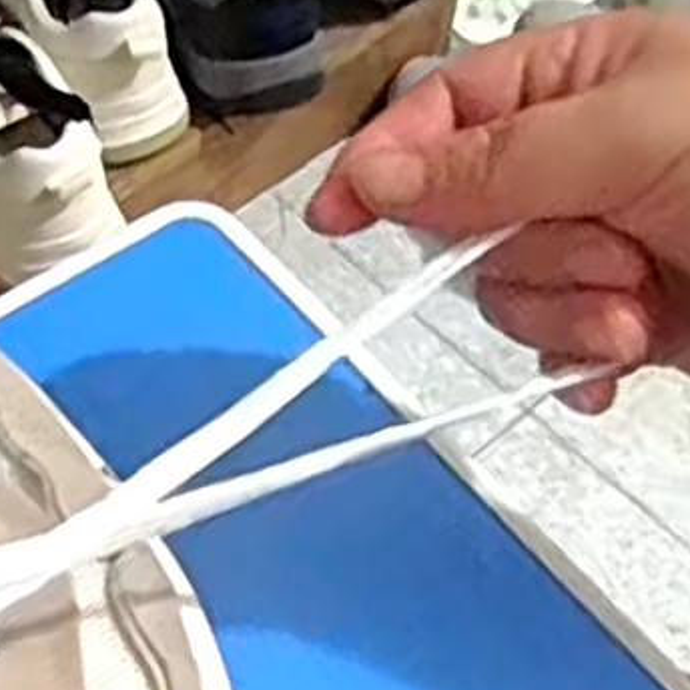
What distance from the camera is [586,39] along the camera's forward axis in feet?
0.895

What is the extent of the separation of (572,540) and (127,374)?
0.530 metres

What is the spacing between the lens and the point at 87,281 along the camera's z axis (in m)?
0.387

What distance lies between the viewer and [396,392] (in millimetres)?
365

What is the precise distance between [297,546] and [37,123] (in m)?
0.495

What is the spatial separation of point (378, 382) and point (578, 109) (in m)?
0.132

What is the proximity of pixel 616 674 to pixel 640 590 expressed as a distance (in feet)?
1.733

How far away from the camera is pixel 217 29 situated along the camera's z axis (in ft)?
2.749

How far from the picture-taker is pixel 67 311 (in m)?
0.382

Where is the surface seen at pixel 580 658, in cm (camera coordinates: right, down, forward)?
(5.4, 7.2, 33.1)

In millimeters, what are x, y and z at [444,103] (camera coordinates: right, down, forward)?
(20, -49, 282)

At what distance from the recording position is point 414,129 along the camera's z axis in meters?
0.280

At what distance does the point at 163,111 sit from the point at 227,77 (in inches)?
2.00

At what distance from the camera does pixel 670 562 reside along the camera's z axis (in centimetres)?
83.9

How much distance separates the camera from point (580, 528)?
85.3cm

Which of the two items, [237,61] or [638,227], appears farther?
[237,61]

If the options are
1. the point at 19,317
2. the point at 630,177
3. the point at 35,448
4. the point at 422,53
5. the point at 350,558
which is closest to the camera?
the point at 630,177

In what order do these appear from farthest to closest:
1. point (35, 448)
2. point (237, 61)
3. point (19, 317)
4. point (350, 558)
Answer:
1. point (237, 61)
2. point (19, 317)
3. point (350, 558)
4. point (35, 448)

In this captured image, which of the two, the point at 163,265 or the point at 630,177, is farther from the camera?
the point at 163,265

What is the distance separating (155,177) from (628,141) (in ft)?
2.165

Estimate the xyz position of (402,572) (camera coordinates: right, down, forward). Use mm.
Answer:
(13, 54, 336)

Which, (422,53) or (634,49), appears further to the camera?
(422,53)

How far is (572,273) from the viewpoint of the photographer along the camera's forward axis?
26.4 centimetres
